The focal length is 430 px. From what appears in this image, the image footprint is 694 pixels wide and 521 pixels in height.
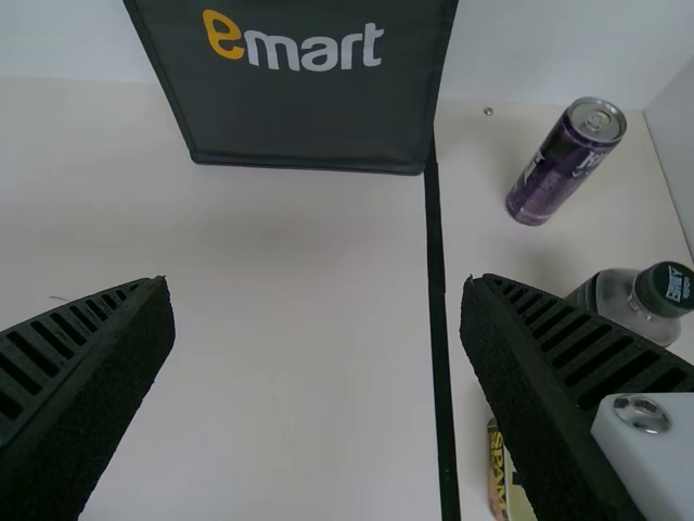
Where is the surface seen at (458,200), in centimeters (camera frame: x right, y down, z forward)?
(13.6, -7.3, 52.6)

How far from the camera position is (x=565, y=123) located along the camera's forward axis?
393 millimetres

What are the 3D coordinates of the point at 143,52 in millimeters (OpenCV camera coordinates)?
(-264, -268, 546)

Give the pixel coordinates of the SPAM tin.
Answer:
(510,478)

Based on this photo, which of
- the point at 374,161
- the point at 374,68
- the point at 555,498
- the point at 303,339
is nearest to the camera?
the point at 555,498

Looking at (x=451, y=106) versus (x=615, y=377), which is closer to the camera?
(x=615, y=377)

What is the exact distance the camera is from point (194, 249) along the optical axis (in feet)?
1.589

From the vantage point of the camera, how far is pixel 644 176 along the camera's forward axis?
555 mm

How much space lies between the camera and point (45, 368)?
78mm

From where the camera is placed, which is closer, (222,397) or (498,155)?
(222,397)

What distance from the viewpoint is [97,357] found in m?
0.080

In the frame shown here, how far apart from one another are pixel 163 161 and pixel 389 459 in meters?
0.435

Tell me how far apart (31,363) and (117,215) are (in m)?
0.480

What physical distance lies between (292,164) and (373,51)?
0.661 feet

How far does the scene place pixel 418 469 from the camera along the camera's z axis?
0.398m

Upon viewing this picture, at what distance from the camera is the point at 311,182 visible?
0.528 meters

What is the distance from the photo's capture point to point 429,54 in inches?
14.76

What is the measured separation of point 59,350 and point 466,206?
1.612 feet
